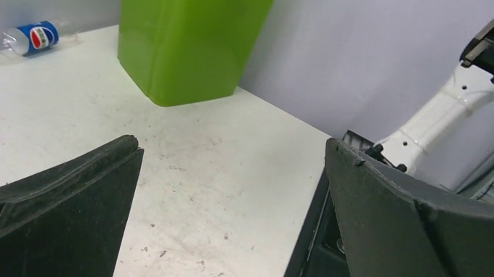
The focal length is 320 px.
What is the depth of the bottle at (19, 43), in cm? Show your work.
True size ≈ 5.8 cm
Opposite edges: (16, 28), (23, 56)
Size in pixels = √((23 - 16)² + (56 - 28)²) = 29 px
Distance = focal length · true size / size in pixels = 320 · 5.8 / 29 = 64.0 cm
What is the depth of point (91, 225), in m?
0.102
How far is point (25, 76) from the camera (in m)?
0.610
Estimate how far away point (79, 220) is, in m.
0.094
